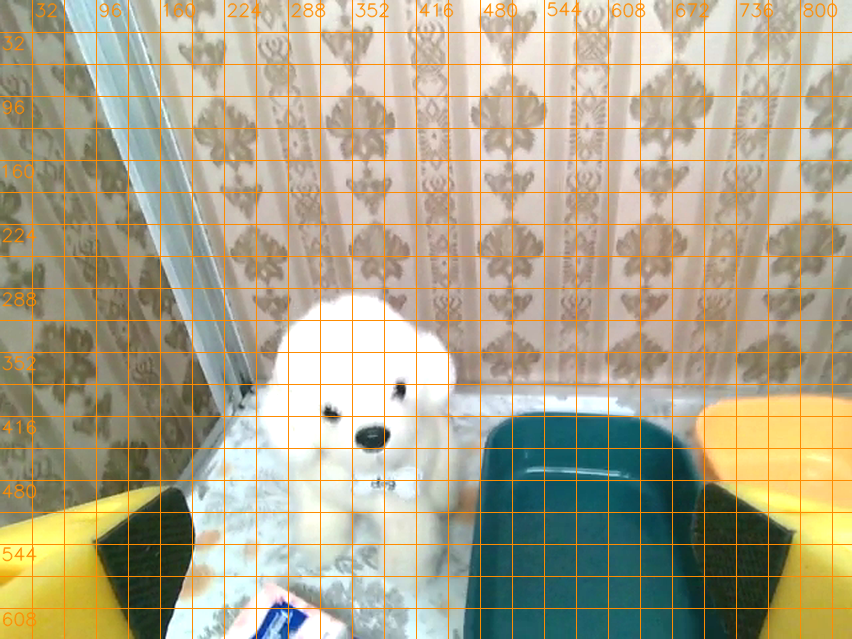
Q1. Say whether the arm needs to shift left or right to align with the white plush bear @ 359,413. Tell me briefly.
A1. For the white plush bear @ 359,413, it's left.

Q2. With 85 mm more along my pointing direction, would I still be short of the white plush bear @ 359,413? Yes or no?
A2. yes

